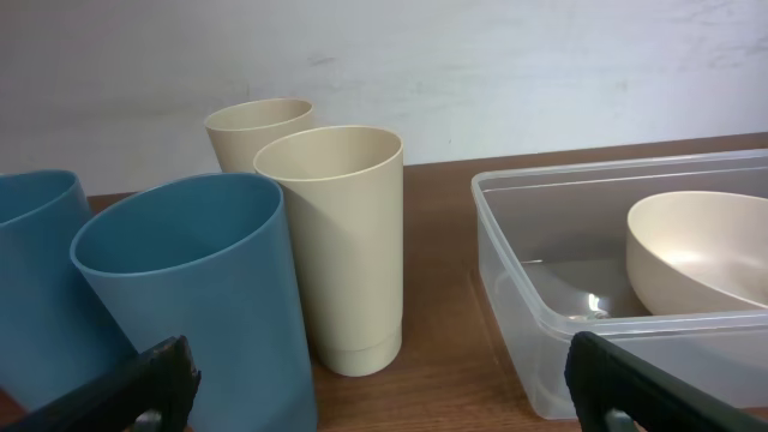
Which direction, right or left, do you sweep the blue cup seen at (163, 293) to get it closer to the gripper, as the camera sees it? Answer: right
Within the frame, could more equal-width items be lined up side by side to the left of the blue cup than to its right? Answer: no
